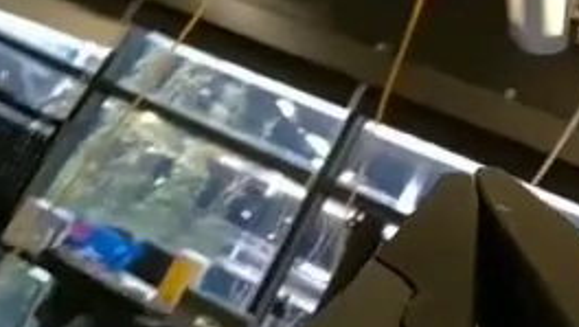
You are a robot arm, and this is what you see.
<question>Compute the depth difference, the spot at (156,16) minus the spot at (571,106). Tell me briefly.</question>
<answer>Around 0.74 meters, I think.</answer>
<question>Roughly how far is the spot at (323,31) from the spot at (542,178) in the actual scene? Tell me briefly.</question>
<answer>Estimated: 1.36 meters.</answer>
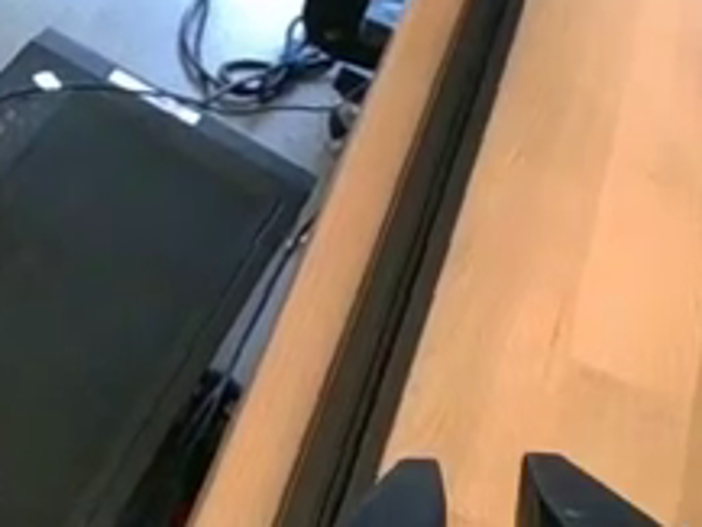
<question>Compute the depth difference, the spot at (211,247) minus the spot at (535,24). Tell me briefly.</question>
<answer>Around 0.30 meters, I think.</answer>
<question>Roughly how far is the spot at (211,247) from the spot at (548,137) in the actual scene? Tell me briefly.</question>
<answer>Estimated: 0.37 meters.</answer>
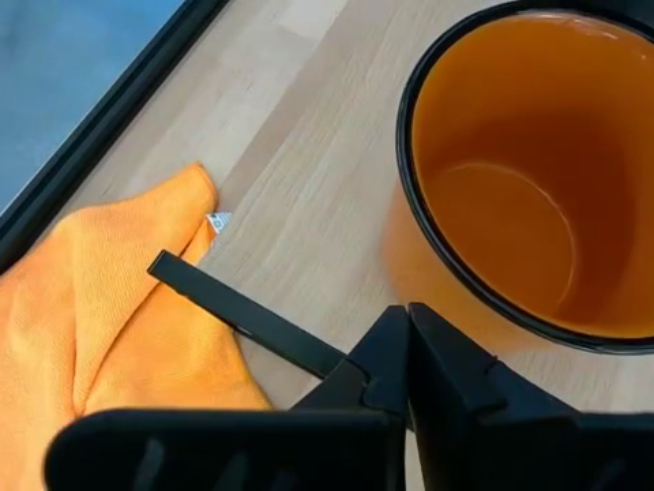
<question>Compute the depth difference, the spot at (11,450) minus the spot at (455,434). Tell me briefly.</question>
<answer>Around 0.24 meters, I think.</answer>
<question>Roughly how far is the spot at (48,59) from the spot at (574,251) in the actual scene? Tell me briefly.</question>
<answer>Estimated: 1.41 meters.</answer>
